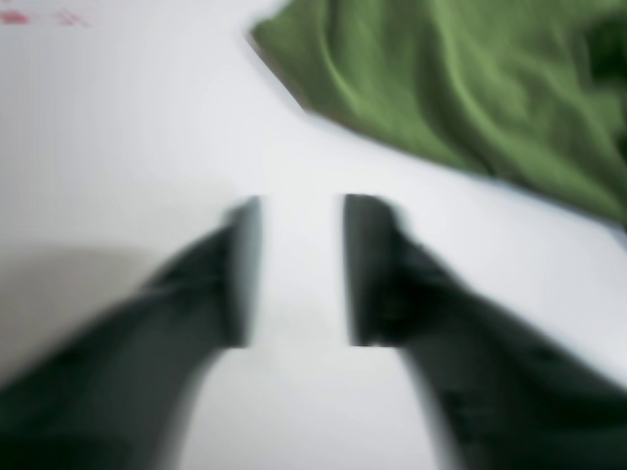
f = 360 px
pixel of the green cloth: (475, 98)
viewer distance to the point at (68, 196): 24 cm
farther from lens, the point at (590, 125) or the point at (125, 46): The point at (125, 46)
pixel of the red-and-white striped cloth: Red-and-white striped cloth not found
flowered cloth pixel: No flowered cloth in view
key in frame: False
